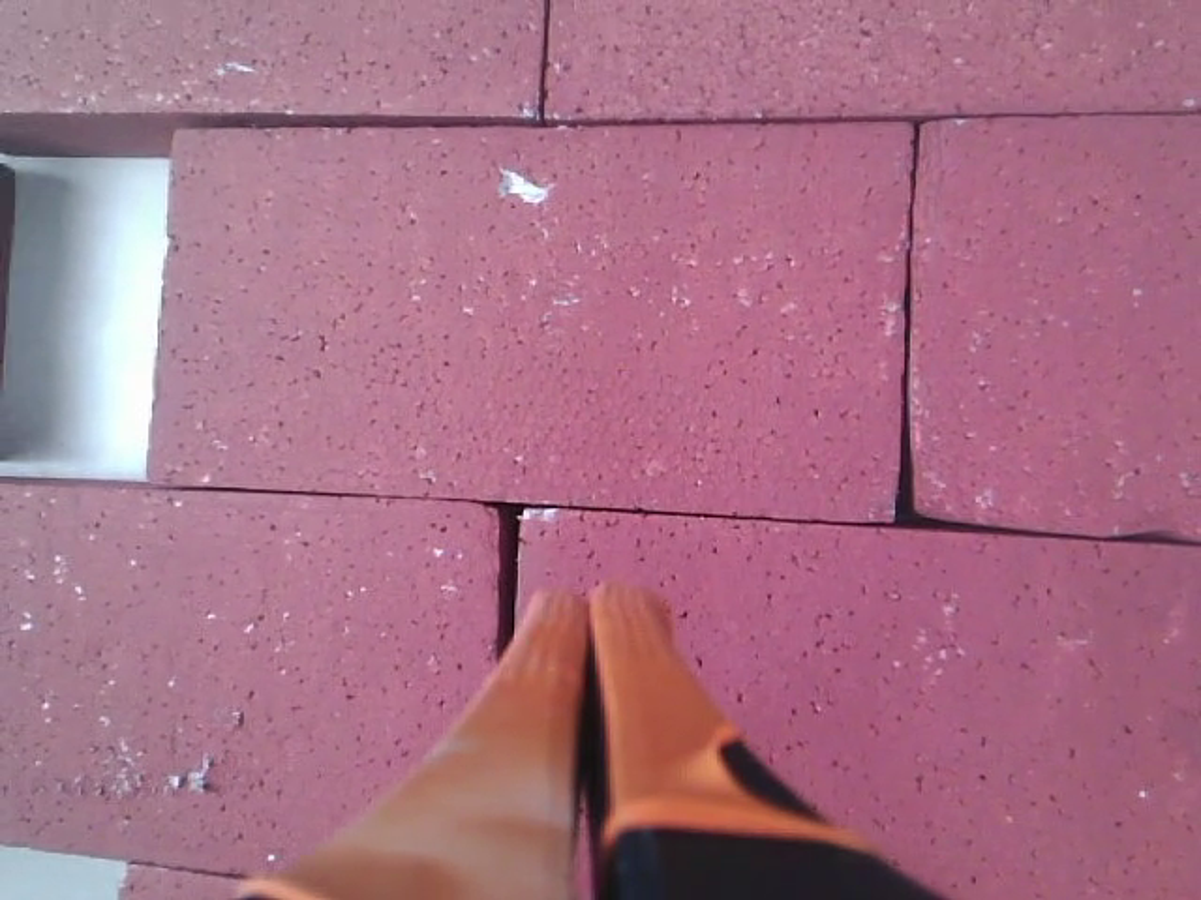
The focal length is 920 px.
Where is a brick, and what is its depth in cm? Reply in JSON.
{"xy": [1057, 370], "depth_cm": 26.0}
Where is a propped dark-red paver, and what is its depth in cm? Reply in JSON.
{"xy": [231, 664], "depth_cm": 30.0}
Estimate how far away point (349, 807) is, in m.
0.291
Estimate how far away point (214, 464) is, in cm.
30.4
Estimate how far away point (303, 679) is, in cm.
29.5
